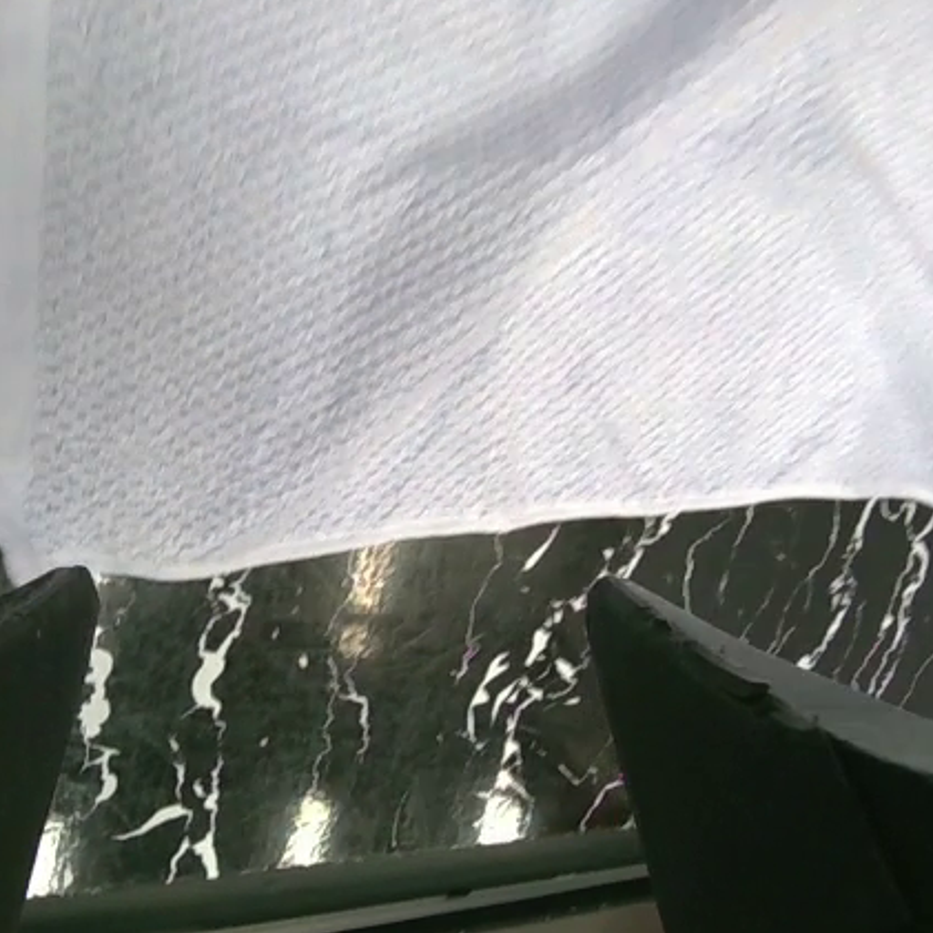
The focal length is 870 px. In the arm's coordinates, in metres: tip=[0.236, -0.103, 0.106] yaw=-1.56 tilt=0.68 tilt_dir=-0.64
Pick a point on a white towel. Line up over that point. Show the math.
White towel: at (384, 238)
Spot straight below the gripper: (185, 440)
Offset right in the picture ≈ 0.059 m
Offset up in the picture ≈ 0.052 m
Picture right, in the arm's axes = (cos(yaw), sin(yaw)) = (cos(-1.56), sin(-1.56)) = (0.011, -1.000)
Picture up, in the arm's axes = (-sin(yaw), cos(yaw)) = (1.000, 0.011)
Move = offset right × picture right + offset up × picture up = 0.059 × (0.011, -1.000) + 0.052 × (1.000, 0.011) = (0.053, -0.058) m
Target = tip + move = (0.236, -0.103) + (0.053, -0.058) = (0.289, -0.161) m
Length of the move = √(0.053² + (-0.058)²) = 0.079 m
Lined up to begin with (within 0.02 m)? 0.079 ≥ 0.02, so no
